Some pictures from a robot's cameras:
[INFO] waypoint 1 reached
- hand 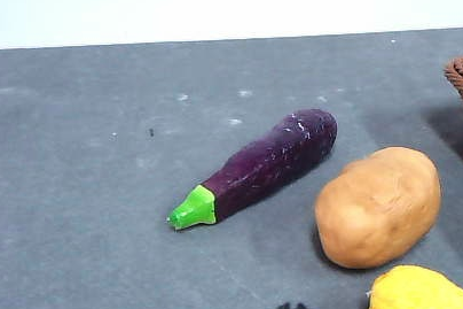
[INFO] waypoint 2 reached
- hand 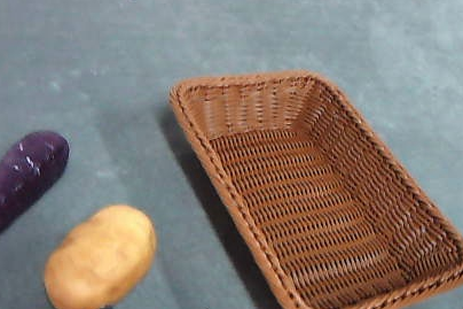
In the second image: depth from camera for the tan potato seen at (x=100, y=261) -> Approx. 36 centimeters
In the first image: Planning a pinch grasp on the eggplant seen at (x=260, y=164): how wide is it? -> Approx. 4 centimeters
